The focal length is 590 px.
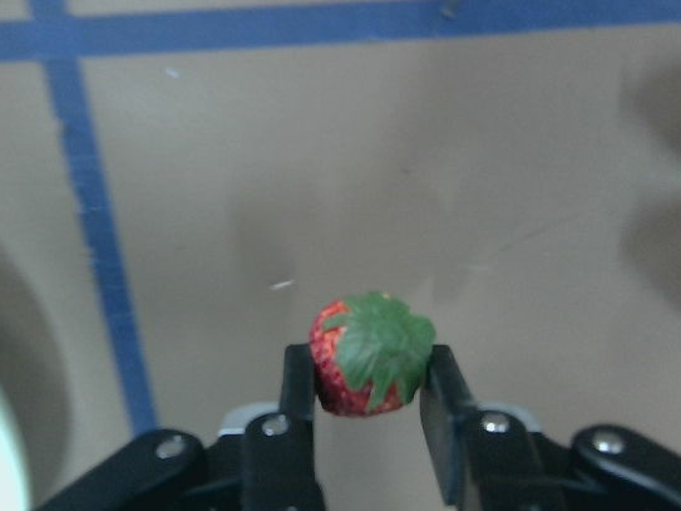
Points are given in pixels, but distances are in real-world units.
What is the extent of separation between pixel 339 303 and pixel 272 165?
0.04 metres

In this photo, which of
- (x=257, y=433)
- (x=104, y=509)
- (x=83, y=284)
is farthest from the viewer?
(x=83, y=284)

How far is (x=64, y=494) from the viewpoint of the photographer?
0.10m

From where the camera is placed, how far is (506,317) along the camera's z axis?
0.18m

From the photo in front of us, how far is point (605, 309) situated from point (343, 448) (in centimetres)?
9.4

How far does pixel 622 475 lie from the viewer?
0.10m

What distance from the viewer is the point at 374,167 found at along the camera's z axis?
157 mm

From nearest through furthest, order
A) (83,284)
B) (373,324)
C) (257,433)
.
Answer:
(257,433) → (373,324) → (83,284)

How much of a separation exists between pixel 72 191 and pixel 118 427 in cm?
7.7

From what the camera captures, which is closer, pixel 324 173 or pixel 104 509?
pixel 104 509

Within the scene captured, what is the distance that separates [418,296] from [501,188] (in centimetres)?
3.9

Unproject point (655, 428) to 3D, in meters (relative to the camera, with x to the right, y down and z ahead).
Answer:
(0.110, 0.060, 0.209)

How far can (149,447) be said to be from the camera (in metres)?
0.11

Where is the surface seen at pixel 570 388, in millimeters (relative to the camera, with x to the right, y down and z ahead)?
(76, 44, 196)

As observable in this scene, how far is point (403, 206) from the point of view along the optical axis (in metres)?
0.16

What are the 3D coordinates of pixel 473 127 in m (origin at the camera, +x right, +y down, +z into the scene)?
(0.035, -0.034, 0.157)

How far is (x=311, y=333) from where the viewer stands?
14.8cm

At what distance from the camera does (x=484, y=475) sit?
9.7 cm

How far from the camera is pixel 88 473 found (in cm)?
9.8

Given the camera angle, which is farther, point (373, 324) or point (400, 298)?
point (400, 298)

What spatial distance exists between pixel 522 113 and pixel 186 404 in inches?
5.14

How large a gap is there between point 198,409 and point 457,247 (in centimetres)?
9.4

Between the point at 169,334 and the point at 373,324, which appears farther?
the point at 169,334
